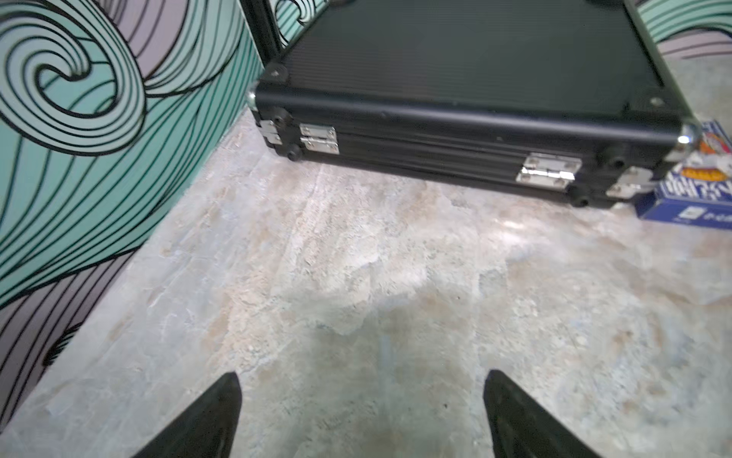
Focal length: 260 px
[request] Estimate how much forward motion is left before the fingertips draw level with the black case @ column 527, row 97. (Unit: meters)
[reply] 0.122 meters
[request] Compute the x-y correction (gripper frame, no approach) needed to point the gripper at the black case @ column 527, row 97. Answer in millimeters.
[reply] right 108 millimeters; up 87 millimeters
